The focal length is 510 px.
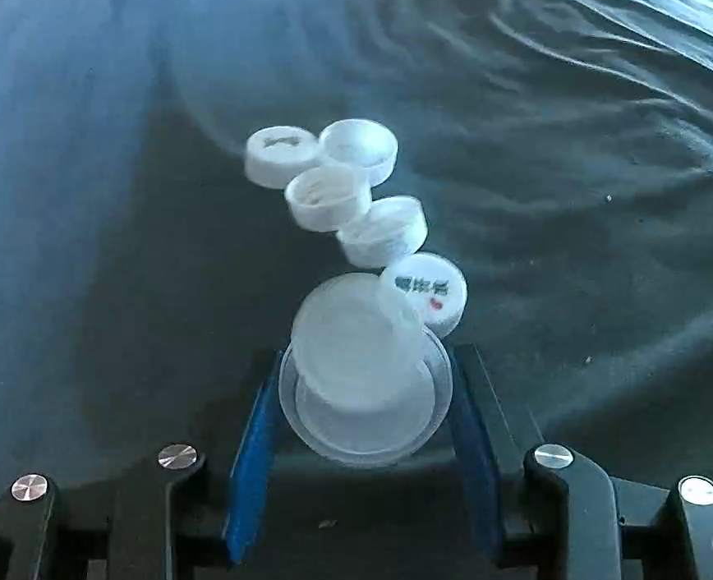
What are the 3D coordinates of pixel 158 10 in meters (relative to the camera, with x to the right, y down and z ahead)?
(-0.139, -0.190, 0.292)

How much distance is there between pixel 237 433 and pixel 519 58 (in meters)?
0.252

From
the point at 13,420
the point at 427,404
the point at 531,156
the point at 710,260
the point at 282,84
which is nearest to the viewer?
the point at 427,404

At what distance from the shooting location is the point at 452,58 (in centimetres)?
25.4

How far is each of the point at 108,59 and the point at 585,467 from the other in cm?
31.7

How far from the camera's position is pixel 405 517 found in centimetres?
13.2

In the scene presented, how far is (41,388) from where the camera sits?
15.6 cm

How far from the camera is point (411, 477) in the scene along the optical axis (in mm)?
138

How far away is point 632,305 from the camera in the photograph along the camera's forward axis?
16.7 cm

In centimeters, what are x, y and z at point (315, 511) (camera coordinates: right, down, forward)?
(-1.2, 6.3, 13.4)

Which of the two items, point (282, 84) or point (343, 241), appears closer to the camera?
point (343, 241)

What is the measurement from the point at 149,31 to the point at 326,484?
0.952 feet

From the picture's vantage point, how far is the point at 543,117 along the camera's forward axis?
0.226m

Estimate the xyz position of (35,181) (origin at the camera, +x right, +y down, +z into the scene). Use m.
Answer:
(-0.160, -0.050, 0.211)

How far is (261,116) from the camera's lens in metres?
0.230

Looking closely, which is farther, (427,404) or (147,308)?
(147,308)

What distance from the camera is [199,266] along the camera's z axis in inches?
7.19

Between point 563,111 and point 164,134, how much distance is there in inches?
7.82

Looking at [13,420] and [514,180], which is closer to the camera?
[13,420]

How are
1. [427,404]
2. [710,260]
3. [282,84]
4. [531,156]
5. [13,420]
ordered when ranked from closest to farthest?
[427,404] → [13,420] → [710,260] → [531,156] → [282,84]

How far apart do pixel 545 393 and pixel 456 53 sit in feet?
0.645

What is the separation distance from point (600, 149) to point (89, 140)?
25.3 centimetres

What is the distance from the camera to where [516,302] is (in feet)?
0.560
